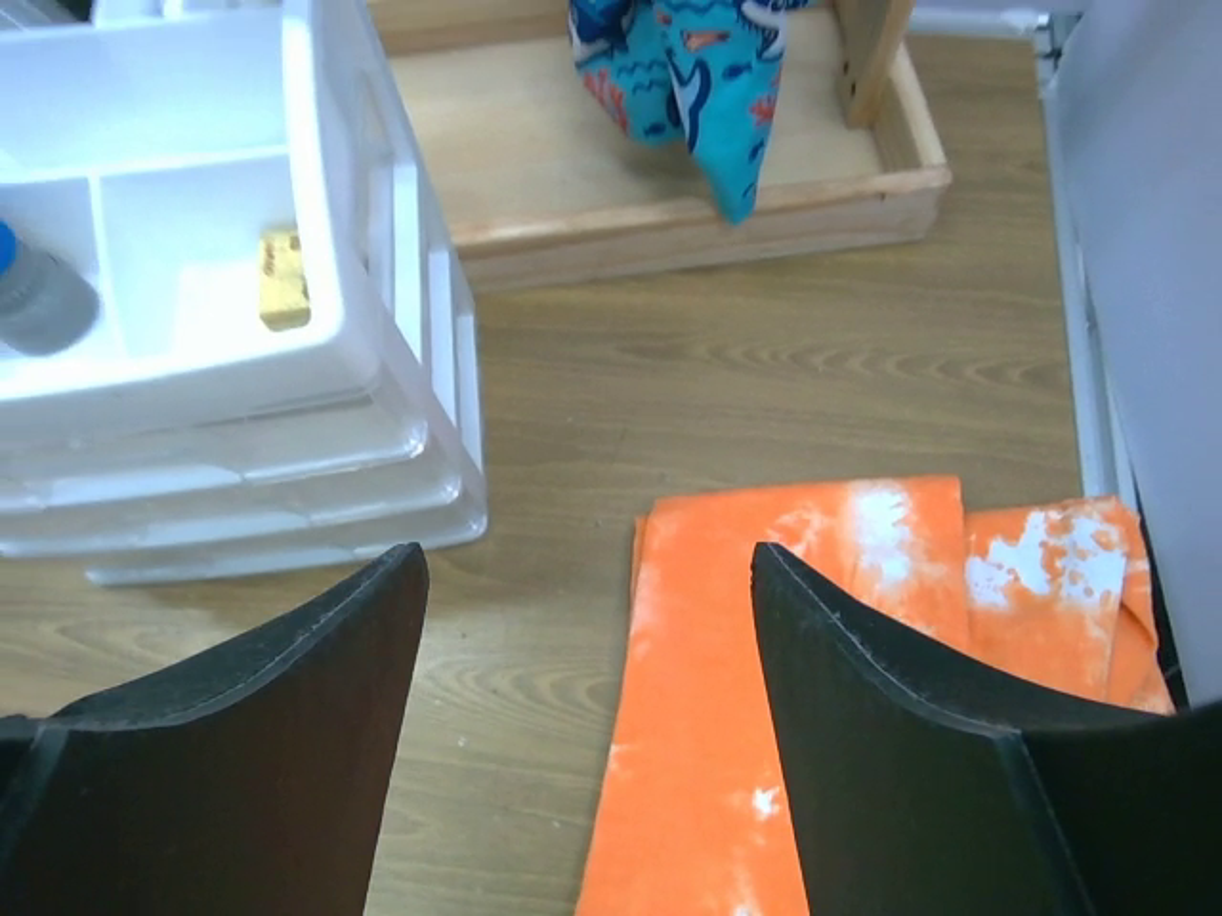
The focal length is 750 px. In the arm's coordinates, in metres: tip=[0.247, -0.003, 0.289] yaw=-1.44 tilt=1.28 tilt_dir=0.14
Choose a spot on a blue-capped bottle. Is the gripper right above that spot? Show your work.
Blue-capped bottle: at (48, 304)
Going straight down, the gripper lands at: (624, 694)
Gap right in the image ~ -0.178 m
Gap up in the image ~ 0.101 m
Image right, in the arm's axes = (cos(yaw), sin(yaw)) = (cos(-1.44), sin(-1.44)) = (0.130, -0.991)
Image up, in the arm's axes = (-sin(yaw), cos(yaw)) = (0.991, 0.130)
Move = gap right * image right + gap up * image up = -0.178 * (0.130, -0.991) + 0.101 * (0.991, 0.130) = (0.077, 0.190) m
New position = tip + move = (0.247, -0.003) + (0.077, 0.190) = (0.324, 0.187) m
Length of the move = sqrt(0.077**2 + 0.190**2) = 0.205 m
Lined up (within 0.02 m)? 0.205 >= 0.02, so no
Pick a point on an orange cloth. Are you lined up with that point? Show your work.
Orange cloth: at (1037, 592)
Going straight down, the gripper lands at: (624, 694)
Gap right in the image ~ 0.211 m
Gap up in the image ~ 0.046 m
Image right, in the arm's axes = (cos(yaw), sin(yaw)) = (cos(-1.44), sin(-1.44)) = (0.130, -0.991)
Image up, in the arm's axes = (-sin(yaw), cos(yaw)) = (0.991, 0.130)
Move = gap right * image right + gap up * image up = 0.211 * (0.130, -0.991) + 0.046 * (0.991, 0.130) = (0.073, -0.203) m
New position = tip + move = (0.247, -0.003) + (0.073, -0.203) = (0.320, -0.206) m
Length of the move = sqrt(0.073**2 + (-0.203)**2) = 0.216 m
Lined up (within 0.02 m)? 0.216 >= 0.02, so no
